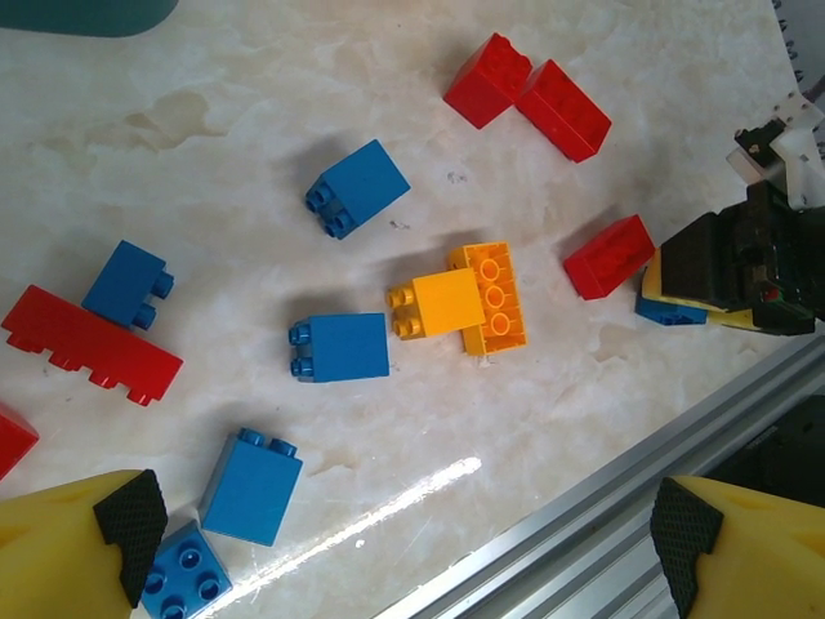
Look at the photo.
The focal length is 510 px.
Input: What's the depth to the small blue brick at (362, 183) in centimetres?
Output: Around 26 cm.
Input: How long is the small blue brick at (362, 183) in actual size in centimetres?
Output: Around 5 cm.
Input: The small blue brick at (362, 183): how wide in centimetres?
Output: Around 3 cm.
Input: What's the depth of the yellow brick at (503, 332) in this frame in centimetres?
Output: Around 29 cm.
